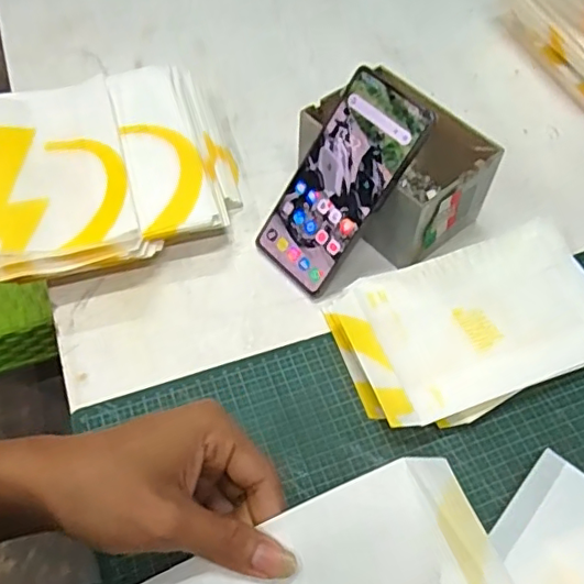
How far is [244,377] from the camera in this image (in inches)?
17.86

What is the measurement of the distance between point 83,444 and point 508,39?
66.9cm

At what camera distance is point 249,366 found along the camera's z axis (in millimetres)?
459

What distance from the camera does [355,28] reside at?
2.752ft

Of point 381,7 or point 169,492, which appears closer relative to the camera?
point 169,492

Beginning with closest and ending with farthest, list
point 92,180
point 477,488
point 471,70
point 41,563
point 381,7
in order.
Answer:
point 477,488
point 92,180
point 471,70
point 381,7
point 41,563

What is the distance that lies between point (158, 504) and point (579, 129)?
572mm

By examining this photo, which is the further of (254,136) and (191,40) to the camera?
(191,40)

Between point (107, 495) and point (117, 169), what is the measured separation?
0.992 feet

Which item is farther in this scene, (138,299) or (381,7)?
(381,7)

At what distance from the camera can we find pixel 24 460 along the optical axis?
0.956 ft

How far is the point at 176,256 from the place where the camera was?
52.1 centimetres

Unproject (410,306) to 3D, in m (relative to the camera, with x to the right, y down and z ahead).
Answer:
(0.090, 0.011, 0.467)

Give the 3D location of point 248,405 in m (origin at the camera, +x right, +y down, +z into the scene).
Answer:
(-0.031, 0.081, 0.442)

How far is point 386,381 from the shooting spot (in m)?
0.426

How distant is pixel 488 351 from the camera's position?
447 millimetres

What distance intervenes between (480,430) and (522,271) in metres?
0.138

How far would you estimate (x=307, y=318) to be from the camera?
0.486 m

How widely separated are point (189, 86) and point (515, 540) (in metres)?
0.483

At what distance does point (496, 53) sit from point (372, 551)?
620 millimetres

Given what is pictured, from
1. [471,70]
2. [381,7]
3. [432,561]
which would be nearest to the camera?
[432,561]

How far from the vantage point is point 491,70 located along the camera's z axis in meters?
0.691

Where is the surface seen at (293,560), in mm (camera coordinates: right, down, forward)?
(1, 127, 290)
